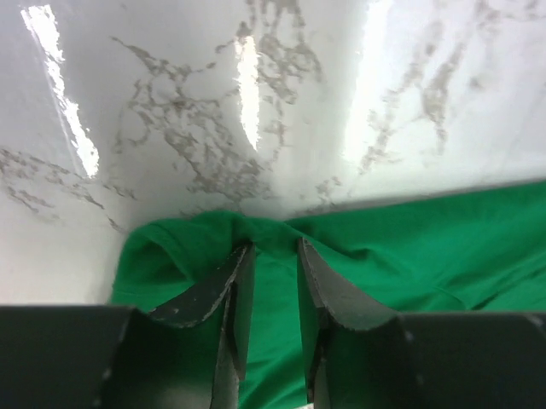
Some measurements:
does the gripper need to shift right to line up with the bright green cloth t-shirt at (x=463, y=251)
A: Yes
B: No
A
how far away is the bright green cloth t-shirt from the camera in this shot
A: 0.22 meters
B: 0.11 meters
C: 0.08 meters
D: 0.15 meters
A
